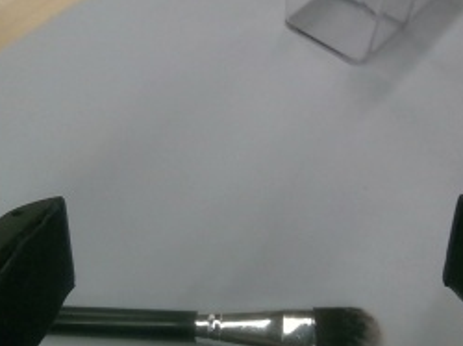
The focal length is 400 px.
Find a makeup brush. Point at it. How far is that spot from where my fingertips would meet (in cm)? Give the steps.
Where the fingertips would meet: pixel (251, 212), depth ≈ 11.4 cm
Makeup brush: pixel (332, 335), depth ≈ 15.6 cm
Forward = object depth - fingertip depth = 15.6 - 11.4 = 4.2 cm
Right of the fingertips ≈ 3.5 cm
Down from the fingertips ≈ 5.1 cm
Total distance = sqrt(forward^2 + right^2 + down^2) = sqrt(4.2^2 + 3.5^2 + 5.1^2) = 7.5 cm
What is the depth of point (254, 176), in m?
0.198
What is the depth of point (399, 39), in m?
0.232
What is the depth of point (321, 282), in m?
0.171
